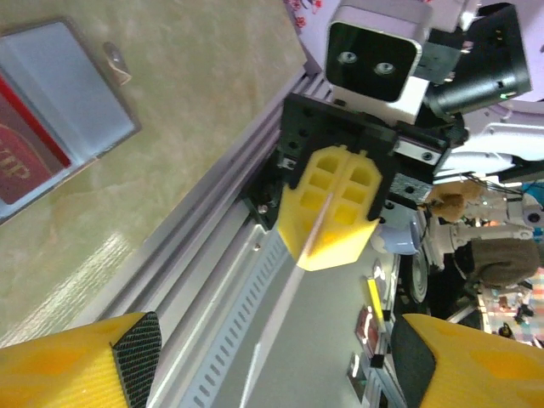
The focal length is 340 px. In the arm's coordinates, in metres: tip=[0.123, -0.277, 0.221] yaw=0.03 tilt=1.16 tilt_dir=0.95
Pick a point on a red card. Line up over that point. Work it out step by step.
Red card: pixel (21, 162)
Where the gripper would land: (11, 304)
Error right in the image ≈ -0.018 m (measured in the arm's xy plane; from this camera angle, the point appears right of the landing spot)
Error up in the image ≈ 0.091 m
Image right, in the arm's axes = (cos(yaw), sin(yaw)) = (cos(0.03), sin(0.03)) = (1.000, 0.030)
Image up, in the arm's axes = (-sin(yaw), cos(yaw)) = (-0.030, 1.000)
Move = error right · image right + error up · image up = -0.018 · (1.000, 0.030) + 0.091 · (-0.030, 1.000) = (-0.021, 0.090) m
Goal = tip + move = (0.123, -0.277) + (-0.021, 0.090) = (0.102, -0.187) m
Distance to move = √((-0.021)² + 0.090²) = 0.092 m
Lined up to begin with (within 0.02 m)? 0.092 ≥ 0.02, so no
